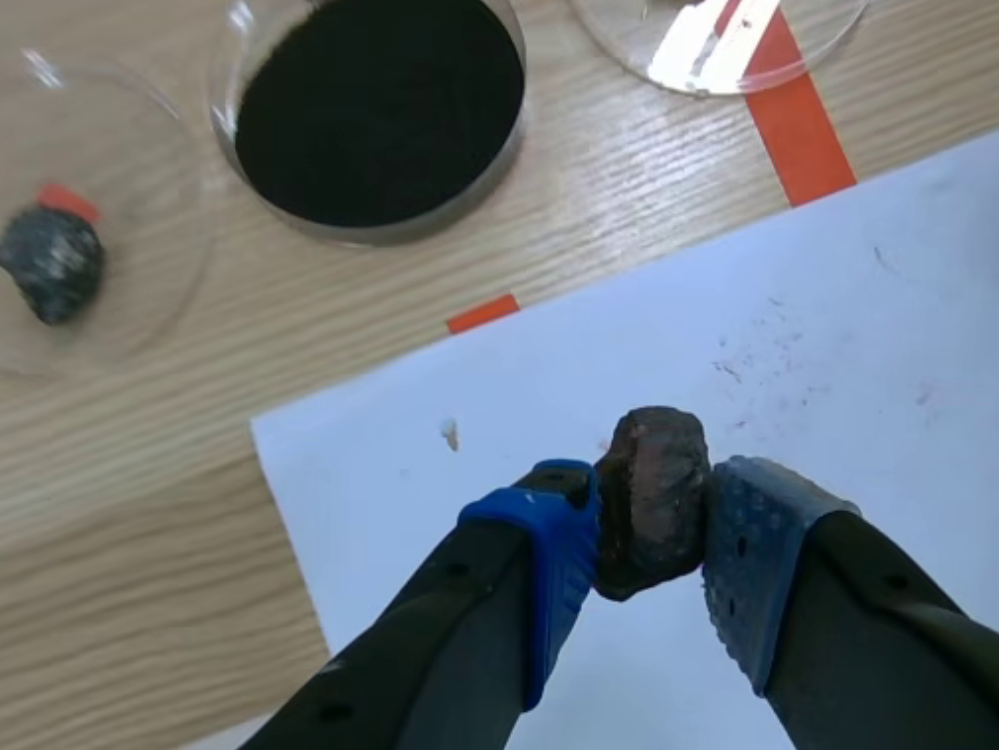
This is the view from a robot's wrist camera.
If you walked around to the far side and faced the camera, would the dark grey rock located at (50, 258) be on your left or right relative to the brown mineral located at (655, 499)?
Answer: right
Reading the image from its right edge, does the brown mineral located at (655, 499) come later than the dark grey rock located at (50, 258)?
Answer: no
